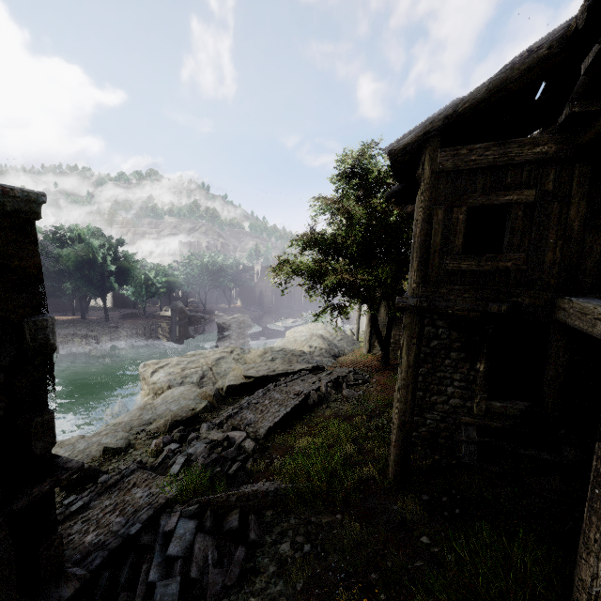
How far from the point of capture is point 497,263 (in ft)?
18.6

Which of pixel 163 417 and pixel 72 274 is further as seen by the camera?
pixel 72 274

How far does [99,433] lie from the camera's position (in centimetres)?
1121

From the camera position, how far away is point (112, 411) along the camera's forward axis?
16.6 m

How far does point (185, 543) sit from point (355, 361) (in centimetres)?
1858

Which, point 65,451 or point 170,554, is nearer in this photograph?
point 170,554

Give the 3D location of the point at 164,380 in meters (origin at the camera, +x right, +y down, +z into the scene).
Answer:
(-7.53, 4.45, 16.67)

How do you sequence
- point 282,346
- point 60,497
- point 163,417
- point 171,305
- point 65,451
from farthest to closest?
point 171,305, point 282,346, point 163,417, point 65,451, point 60,497

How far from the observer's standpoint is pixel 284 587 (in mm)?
4574

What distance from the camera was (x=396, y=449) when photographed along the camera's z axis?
6578 mm

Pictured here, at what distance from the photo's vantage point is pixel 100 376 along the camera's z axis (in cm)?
2480

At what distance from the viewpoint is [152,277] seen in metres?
46.7

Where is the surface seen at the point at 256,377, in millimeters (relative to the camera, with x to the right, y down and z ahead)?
(-2283, 4050, 15711)

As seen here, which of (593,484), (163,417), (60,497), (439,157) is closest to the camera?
(593,484)

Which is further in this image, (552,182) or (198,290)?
(198,290)

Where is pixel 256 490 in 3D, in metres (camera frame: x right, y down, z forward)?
(-0.94, 4.11, 6.49)

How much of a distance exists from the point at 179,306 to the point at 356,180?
38.9 meters

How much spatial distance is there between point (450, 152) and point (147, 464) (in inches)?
436

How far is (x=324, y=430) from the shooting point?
1016 cm

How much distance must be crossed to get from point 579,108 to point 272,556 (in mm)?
8361

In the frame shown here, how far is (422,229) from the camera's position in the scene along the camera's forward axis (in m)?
6.18

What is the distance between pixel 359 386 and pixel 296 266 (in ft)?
23.6

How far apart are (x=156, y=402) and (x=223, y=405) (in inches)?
126
